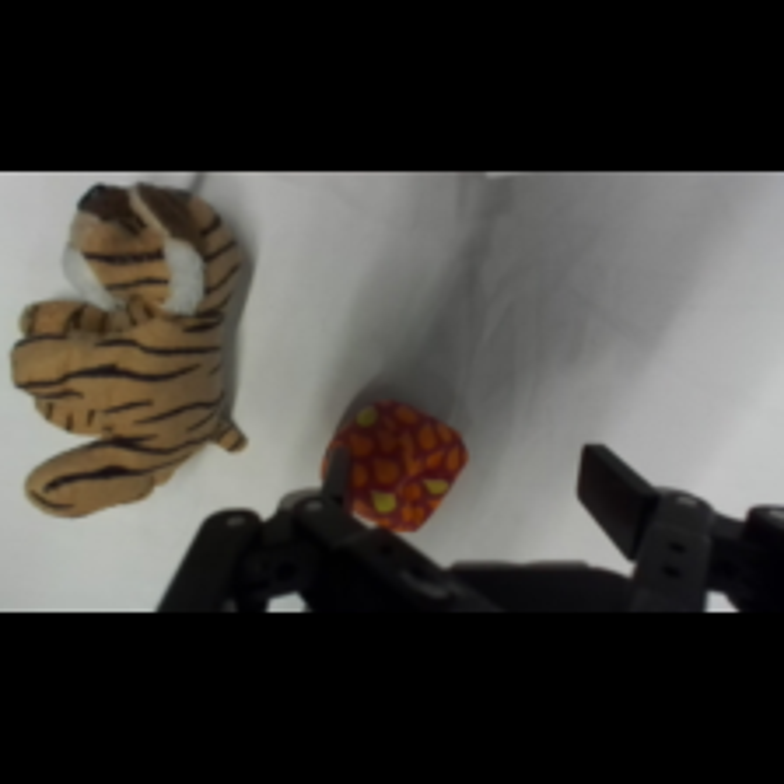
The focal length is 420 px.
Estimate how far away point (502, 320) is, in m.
0.221
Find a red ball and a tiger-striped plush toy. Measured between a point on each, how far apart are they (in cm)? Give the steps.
Red ball: at (393, 463), depth ≈ 18.3 cm
Tiger-striped plush toy: at (131, 376), depth ≈ 16.4 cm
Gap across the image ≈ 10.9 cm
Depth gap = 18.3 − 16.4 = 1.9 cm
Distance = √(gap across the image² + depth gap²) = √(10.9² + 1.9²) = 11.1 cm
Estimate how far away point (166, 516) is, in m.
0.248
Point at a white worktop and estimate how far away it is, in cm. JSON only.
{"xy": [579, 299], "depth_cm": 21.9}
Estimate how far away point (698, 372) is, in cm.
23.3
